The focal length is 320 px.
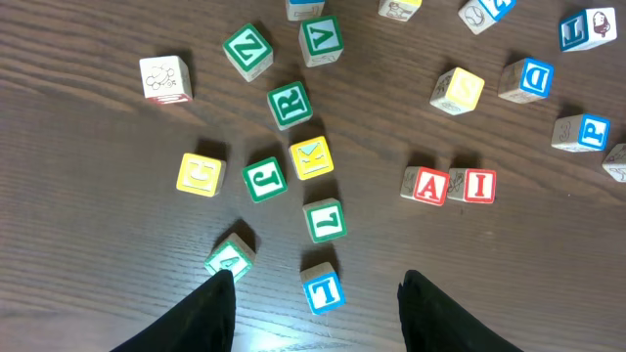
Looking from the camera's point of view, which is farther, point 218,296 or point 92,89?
point 92,89

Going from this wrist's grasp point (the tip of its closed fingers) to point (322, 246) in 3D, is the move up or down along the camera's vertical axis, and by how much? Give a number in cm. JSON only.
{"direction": "down", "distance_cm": 3.2}

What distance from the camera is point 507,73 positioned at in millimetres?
306

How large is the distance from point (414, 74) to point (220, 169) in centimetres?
20.0

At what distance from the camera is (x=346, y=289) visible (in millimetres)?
301

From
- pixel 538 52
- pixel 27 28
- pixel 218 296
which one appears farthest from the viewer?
pixel 538 52

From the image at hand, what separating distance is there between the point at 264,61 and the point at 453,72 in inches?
6.45

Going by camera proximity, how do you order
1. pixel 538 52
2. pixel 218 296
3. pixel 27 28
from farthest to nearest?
pixel 538 52, pixel 27 28, pixel 218 296

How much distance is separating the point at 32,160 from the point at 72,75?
0.258 feet

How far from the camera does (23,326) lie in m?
0.27

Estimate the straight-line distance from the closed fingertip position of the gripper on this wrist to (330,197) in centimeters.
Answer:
20.2

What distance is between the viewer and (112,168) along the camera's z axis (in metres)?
0.27

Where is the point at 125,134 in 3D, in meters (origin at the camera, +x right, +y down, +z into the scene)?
(-0.163, -0.036, 0.272)

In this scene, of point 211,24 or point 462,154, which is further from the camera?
point 462,154

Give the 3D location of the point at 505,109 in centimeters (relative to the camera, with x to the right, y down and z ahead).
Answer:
(19.0, -6.8, 31.6)

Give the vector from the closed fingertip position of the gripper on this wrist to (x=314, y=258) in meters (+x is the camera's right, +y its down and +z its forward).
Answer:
(0.000, 0.043, 0.201)

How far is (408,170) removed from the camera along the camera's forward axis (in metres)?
0.30

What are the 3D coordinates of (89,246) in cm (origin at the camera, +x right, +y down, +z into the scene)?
(-19.4, 6.1, 27.1)

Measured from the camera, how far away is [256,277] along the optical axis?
29.0 centimetres

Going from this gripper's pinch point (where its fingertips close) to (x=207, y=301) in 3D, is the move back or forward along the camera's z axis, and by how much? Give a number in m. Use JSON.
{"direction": "back", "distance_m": 0.021}

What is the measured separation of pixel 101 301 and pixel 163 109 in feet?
0.58

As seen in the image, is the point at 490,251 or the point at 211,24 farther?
the point at 490,251

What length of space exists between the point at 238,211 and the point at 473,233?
23.1cm

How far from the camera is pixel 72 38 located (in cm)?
26.5

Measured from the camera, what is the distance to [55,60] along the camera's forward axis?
10.38 inches

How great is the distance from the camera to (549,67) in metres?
0.29

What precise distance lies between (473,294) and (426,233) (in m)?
0.08
